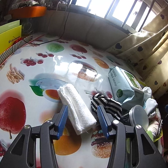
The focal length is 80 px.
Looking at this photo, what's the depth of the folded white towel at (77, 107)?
14.4 cm
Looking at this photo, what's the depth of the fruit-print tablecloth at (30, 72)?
18.6 cm
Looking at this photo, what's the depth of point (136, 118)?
12.7 cm
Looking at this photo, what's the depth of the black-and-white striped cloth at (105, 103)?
16.2 cm
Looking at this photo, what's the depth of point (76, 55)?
32.6 cm
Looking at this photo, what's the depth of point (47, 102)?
15.3 cm
